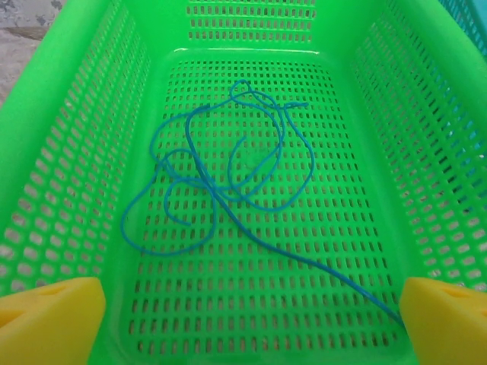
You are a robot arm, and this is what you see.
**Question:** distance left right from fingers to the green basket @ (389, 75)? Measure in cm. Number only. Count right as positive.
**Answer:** 11.5

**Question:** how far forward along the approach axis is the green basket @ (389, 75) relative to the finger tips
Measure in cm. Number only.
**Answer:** 19.2

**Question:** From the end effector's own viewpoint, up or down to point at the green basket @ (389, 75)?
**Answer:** up

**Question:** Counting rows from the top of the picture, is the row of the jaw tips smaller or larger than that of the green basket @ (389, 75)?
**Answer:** larger

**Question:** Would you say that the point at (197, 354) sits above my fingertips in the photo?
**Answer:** no

